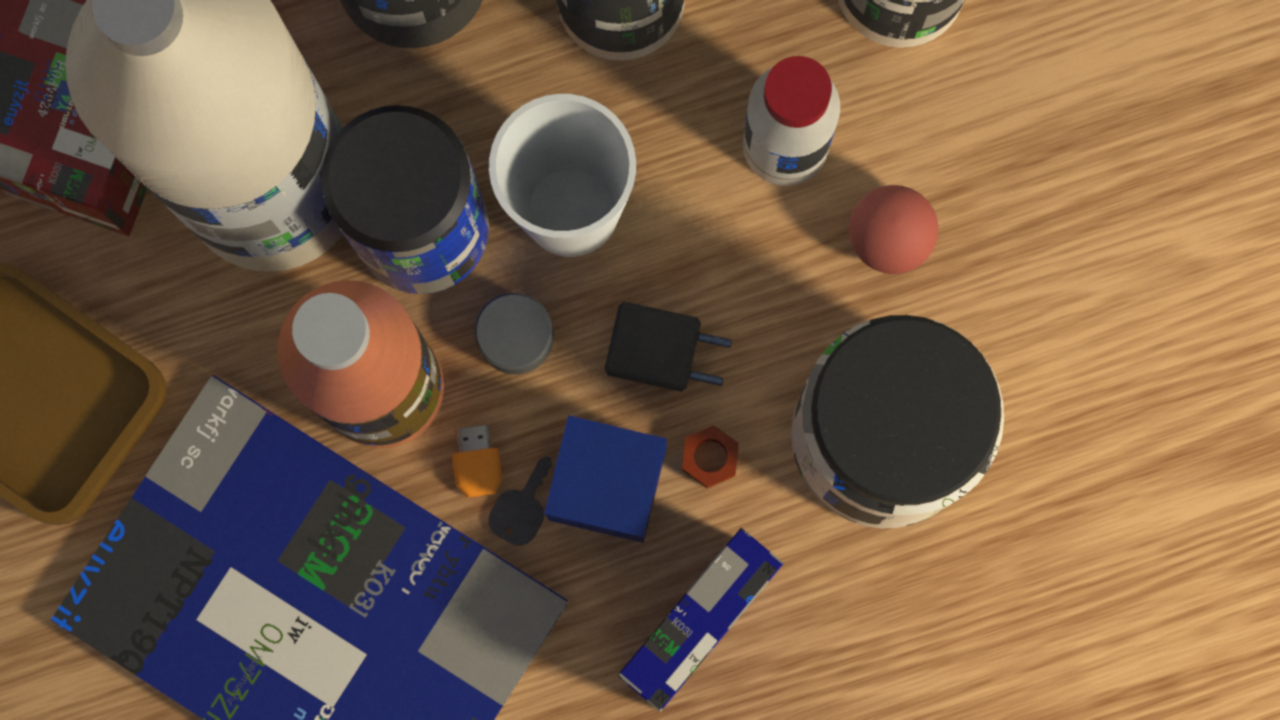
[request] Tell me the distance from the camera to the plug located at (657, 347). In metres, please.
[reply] I'd estimate 1.155m.
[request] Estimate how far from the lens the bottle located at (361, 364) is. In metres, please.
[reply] The depth is 1.004m.
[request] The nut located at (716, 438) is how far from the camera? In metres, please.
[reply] 1.149m.
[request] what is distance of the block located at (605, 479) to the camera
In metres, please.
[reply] Roughly 1.113m from the viewpoint.
